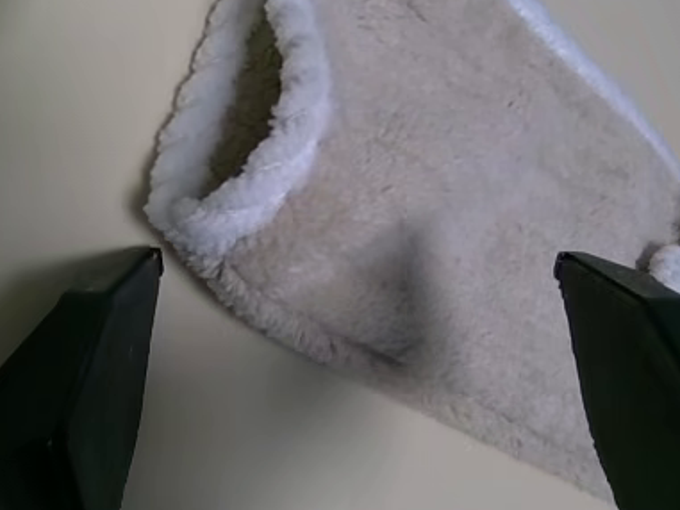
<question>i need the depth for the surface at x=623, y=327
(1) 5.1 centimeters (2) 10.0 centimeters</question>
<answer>(2) 10.0 centimeters</answer>
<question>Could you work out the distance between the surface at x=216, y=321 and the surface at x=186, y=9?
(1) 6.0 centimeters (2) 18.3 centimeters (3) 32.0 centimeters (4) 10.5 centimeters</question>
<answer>(1) 6.0 centimeters</answer>
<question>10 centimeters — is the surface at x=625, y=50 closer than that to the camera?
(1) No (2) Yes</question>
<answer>(1) No</answer>
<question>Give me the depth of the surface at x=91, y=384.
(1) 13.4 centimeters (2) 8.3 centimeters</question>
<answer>(2) 8.3 centimeters</answer>
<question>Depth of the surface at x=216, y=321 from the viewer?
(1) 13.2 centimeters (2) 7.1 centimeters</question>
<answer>(1) 13.2 centimeters</answer>
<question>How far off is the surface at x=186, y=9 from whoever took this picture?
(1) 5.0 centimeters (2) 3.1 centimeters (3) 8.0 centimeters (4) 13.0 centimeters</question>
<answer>(4) 13.0 centimeters</answer>
